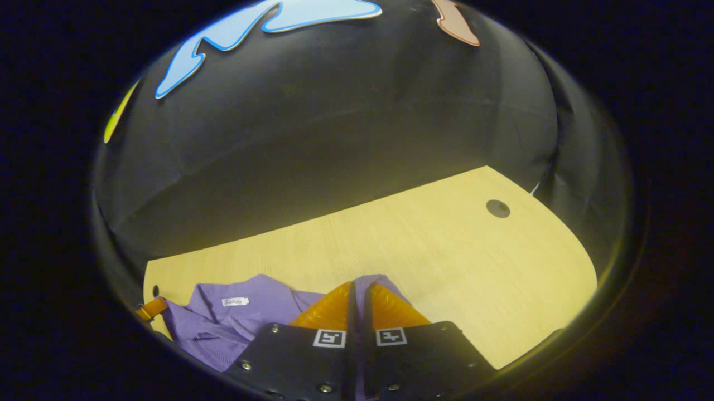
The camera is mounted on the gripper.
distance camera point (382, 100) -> Around 201 mm
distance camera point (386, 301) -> Around 108 mm
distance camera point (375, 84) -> Around 181 mm
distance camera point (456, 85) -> Around 202 mm
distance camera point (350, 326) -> Around 77 mm
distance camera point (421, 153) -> Around 283 mm
